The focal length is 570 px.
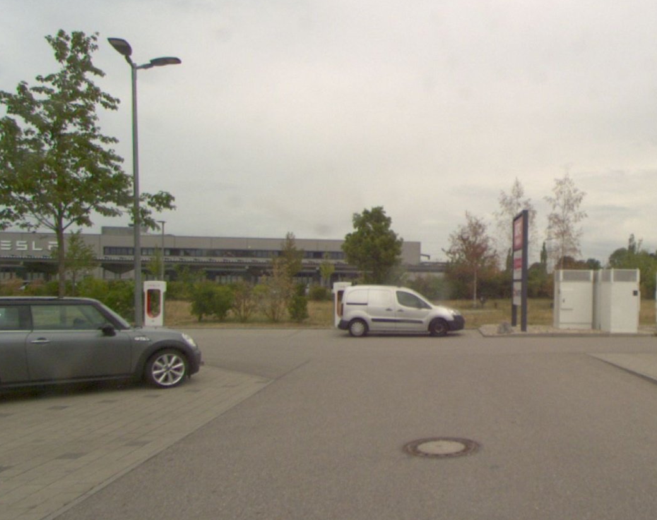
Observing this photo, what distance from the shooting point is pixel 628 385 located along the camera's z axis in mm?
8490

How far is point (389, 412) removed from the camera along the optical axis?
24.7 ft

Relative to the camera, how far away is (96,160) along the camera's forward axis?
40.3ft

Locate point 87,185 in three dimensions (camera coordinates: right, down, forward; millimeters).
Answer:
(-4181, -1332, 12262)

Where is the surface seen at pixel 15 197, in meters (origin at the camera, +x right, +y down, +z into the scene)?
(-4.66, -0.94, 10.71)

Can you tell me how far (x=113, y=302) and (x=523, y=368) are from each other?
63.9 ft

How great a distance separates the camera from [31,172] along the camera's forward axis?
10.9 meters

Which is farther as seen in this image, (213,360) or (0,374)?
(213,360)

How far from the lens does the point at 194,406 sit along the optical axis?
29.1ft

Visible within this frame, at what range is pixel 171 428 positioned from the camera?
7568 millimetres

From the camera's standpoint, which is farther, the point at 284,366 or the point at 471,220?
the point at 471,220

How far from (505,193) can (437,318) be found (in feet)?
77.7

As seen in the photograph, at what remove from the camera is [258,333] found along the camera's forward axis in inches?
883

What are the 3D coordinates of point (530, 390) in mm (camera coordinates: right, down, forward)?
(3208, 2054, 8462)

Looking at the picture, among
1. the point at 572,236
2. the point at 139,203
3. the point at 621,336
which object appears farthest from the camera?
the point at 572,236

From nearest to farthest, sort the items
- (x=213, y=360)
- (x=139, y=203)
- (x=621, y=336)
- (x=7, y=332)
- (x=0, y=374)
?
(x=0, y=374)
(x=7, y=332)
(x=139, y=203)
(x=213, y=360)
(x=621, y=336)

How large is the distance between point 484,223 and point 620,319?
2018 cm

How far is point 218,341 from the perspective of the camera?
1975 cm

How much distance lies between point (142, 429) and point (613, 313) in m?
16.1

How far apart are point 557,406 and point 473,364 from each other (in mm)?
4202

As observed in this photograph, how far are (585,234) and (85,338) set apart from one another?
33.6 m

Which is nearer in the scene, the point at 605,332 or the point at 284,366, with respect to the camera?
the point at 284,366

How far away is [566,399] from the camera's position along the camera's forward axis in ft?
25.2
